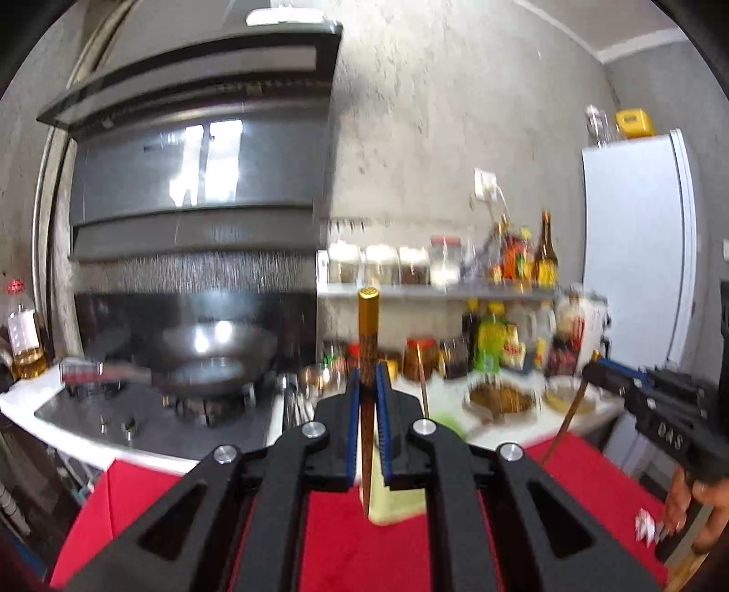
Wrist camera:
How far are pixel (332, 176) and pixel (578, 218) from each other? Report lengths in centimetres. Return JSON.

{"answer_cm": 102.2}

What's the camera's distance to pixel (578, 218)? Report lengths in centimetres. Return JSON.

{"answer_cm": 89.7}

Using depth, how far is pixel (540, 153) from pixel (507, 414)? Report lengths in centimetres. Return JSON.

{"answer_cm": 94.4}

